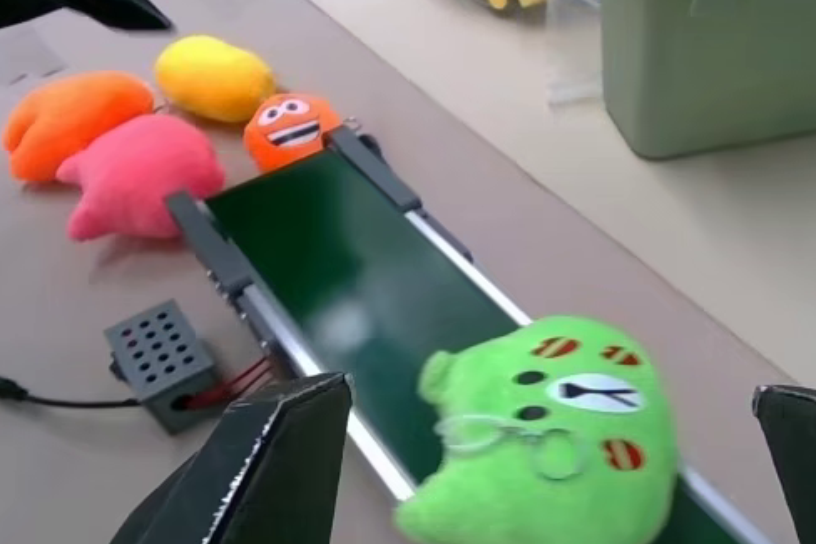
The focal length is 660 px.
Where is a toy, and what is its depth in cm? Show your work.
Position in the image: (552, 486)
Endpoints: (442, 435), (674, 476)
Apparent span = √((674 − 442)² + (476 − 435)²) = 236 px
Physical span ≈ 8.3 cm
Distance = focal length × physical span ÷ apparent span = 660 × 8.3 ÷ 236 = 23.2 cm
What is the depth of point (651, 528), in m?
0.224
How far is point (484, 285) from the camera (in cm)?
32.7
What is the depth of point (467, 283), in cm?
32.8
